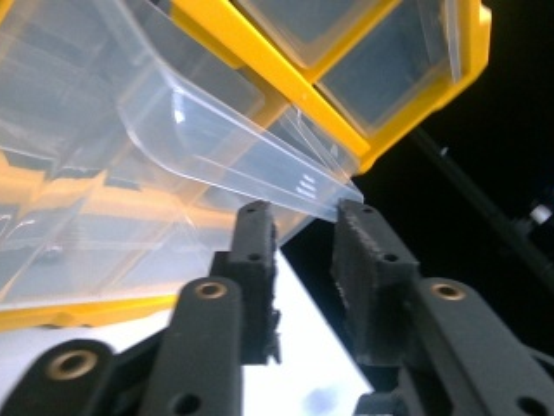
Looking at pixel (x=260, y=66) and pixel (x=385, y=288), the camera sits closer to pixel (x=385, y=288).
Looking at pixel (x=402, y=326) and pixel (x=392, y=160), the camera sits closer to pixel (x=402, y=326).
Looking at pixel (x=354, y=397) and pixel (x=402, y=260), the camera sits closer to pixel (x=402, y=260).
